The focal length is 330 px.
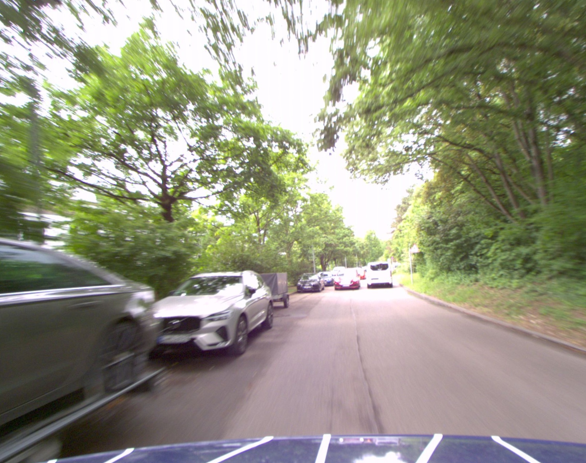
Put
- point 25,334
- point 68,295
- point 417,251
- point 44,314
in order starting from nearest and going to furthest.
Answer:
1. point 25,334
2. point 44,314
3. point 68,295
4. point 417,251

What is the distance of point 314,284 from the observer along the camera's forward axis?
23.0m

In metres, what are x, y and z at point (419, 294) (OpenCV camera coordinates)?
(7.21, 3.54, 17.47)

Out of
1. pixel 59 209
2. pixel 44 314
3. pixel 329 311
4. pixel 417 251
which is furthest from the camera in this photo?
pixel 417 251

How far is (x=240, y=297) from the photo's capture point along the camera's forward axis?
318 inches

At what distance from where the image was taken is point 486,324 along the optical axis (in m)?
8.38

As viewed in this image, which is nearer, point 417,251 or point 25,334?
point 25,334

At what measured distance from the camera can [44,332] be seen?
96.8 inches

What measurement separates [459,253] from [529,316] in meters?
7.97

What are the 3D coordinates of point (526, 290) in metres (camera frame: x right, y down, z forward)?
(7.75, 1.93, 9.92)

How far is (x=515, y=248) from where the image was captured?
12184 mm

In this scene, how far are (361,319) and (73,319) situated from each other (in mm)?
9368

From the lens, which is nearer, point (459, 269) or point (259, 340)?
point (259, 340)

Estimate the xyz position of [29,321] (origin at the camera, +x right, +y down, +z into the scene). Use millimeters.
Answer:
(-1861, 661, 2516)

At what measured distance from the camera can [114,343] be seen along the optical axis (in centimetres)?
318

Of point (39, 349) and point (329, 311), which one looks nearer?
point (39, 349)

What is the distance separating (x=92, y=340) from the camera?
287 centimetres

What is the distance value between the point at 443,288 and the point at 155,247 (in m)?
13.9

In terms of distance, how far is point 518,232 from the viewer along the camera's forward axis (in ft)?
35.2

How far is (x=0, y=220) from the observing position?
517 cm

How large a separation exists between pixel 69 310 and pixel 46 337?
448 mm

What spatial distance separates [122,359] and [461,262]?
16.6 m

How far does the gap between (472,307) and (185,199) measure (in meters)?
12.6
